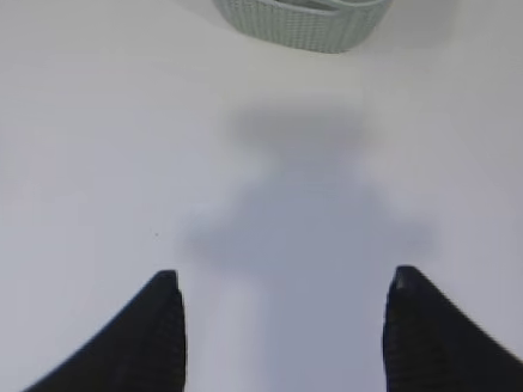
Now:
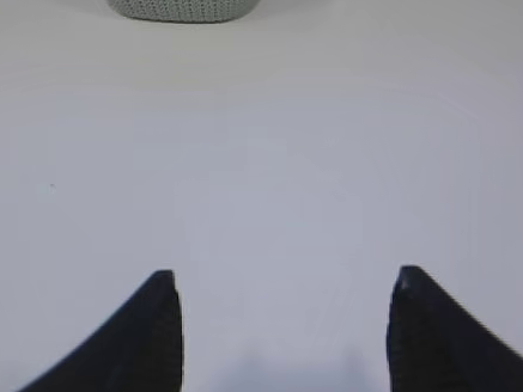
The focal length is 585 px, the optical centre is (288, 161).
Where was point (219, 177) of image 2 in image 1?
[309, 252]
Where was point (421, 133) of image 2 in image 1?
[514, 235]
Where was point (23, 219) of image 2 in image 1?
[128, 268]
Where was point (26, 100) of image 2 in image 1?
[133, 128]
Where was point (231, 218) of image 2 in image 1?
[316, 301]
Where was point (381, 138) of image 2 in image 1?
[472, 233]
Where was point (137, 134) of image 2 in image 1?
[236, 187]
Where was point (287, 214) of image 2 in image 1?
[368, 307]
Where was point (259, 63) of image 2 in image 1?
[364, 117]
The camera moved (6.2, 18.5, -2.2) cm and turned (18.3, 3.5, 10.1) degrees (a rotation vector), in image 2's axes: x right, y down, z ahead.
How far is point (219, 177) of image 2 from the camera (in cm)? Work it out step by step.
Match in image 1: (309, 252)
Lens distortion: small
Without the rotation = (309, 252) rotated by (-18.3, -3.5, -10.1) degrees = (309, 457)
Parallax in y = 457 − 177 = 280 px
Pixels from centre = 457 − 161 = 296 px
Depth = (focal length × move down − pixels from centre × move ahead) / parallax = (585 × 18.5 − 296 × (-2.2)) / 280 = (10822.5 − (-651.2)) / 280 = 11473.7 / 280 = 41.0 cm
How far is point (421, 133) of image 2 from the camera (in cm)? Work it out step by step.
Match in image 1: (514, 235)
Lens distortion: small
Without the rotation = (514, 235) rotated by (-18.3, -3.5, -10.1) degrees = (518, 392)
Parallax in y = 392 − 133 = 259 px
Pixels from centre = 392 − 161 = 231 px
Depth = (focal length × move down − pixels from centre × move ahead) / parallax = (585 × 18.5 − 231 × (-2.2)) / 259 = (10822.5 − (-508.2)) / 259 = 11330.7 / 259 = 43.7 cm
